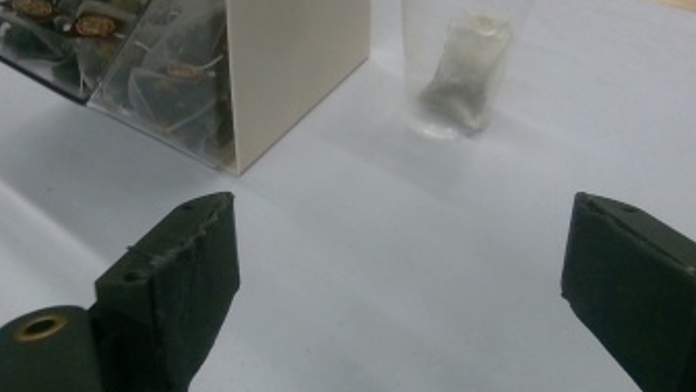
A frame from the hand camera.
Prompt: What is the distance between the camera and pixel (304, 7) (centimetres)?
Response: 21.3

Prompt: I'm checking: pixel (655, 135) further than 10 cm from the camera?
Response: yes

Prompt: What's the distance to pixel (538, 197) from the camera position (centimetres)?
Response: 21.7

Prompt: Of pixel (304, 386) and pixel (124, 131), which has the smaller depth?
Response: pixel (304, 386)

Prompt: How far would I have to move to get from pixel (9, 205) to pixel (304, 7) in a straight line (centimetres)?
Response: 17.4

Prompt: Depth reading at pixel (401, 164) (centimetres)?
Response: 23.2

